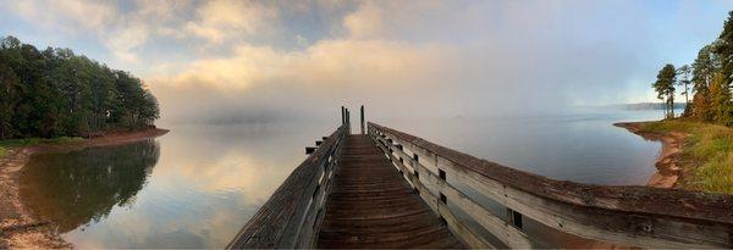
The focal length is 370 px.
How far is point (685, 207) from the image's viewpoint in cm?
163

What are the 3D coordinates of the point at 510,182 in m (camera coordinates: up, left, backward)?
(-0.43, -1.07, -2.75)

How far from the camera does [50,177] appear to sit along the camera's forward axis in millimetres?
24859

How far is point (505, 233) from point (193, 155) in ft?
146

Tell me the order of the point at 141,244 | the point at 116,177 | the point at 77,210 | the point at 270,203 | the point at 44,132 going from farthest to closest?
1. the point at 44,132
2. the point at 116,177
3. the point at 77,210
4. the point at 141,244
5. the point at 270,203

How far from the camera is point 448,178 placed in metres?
20.6

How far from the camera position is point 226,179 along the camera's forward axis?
25438 millimetres

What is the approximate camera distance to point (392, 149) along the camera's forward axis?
10672mm

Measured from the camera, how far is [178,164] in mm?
33812

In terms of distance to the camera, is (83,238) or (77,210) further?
(77,210)

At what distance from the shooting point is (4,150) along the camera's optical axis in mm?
34344

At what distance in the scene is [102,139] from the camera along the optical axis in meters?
60.1

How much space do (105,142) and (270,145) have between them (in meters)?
26.9

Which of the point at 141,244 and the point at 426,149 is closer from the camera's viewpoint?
the point at 426,149

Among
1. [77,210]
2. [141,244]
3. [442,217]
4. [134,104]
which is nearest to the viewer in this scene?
[442,217]

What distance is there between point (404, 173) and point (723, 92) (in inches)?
2052

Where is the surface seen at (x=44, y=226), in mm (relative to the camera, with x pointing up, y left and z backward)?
(-3864, 12266, -14070)

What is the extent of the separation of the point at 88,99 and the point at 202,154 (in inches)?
1219

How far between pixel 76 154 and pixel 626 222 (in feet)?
166

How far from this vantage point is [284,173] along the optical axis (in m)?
27.2

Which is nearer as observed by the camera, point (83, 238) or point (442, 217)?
point (442, 217)

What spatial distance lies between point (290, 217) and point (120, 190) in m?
23.7

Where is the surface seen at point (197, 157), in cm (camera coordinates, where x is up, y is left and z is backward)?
(-352, 1807, -3944)
